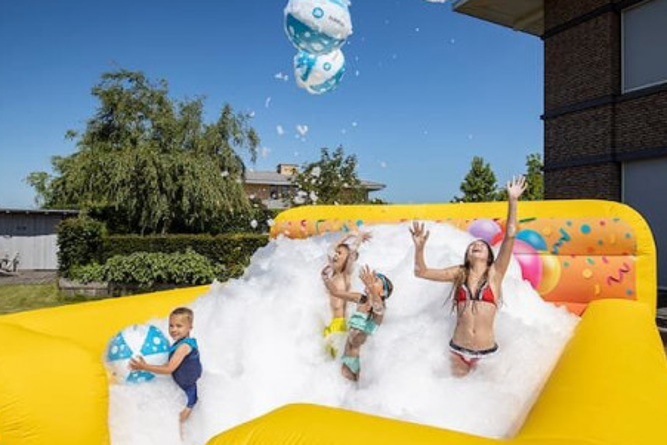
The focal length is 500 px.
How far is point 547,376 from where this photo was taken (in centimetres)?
301

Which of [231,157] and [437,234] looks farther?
[231,157]

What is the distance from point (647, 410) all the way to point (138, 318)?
3.66 m

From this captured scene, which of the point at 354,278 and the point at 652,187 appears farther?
the point at 652,187

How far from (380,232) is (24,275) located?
16.6 meters

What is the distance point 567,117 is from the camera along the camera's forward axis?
40.7ft

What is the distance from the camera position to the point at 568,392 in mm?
2200

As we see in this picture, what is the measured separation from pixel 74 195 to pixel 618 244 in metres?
16.1

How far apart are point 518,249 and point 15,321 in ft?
14.2

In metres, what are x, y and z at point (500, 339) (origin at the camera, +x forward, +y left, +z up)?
(3.54, -1.15, -0.81)

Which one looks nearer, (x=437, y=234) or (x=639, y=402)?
(x=639, y=402)

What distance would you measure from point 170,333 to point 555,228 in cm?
354

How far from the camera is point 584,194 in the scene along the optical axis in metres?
11.9

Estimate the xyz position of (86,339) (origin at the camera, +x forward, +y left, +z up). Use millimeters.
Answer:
(3706, 1908, -902)

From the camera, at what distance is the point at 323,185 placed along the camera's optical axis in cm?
2333

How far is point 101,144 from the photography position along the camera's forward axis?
60.0ft

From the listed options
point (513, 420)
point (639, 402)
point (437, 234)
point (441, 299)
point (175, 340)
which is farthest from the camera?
point (437, 234)

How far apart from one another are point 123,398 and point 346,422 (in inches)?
81.4

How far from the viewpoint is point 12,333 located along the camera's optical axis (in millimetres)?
3130

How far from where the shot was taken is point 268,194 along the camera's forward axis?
4115 cm

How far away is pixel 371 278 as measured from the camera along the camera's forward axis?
12.0 ft

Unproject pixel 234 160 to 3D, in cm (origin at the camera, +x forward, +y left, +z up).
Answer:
(1845, 373, 233)

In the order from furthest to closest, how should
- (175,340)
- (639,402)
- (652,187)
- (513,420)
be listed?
(652,187)
(175,340)
(513,420)
(639,402)
